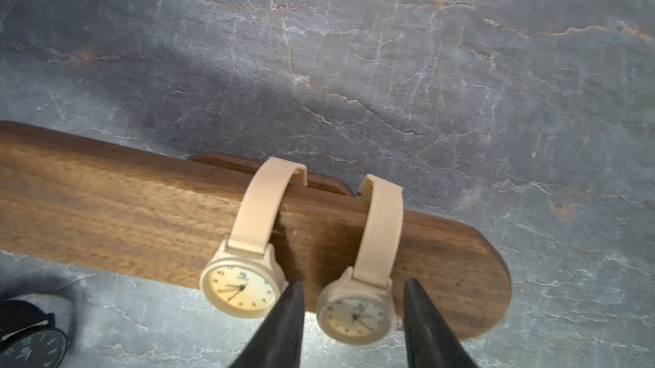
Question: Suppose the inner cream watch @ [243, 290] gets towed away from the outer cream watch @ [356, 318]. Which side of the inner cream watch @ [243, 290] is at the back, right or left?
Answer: right

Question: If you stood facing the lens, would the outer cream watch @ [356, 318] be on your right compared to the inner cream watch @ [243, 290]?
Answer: no

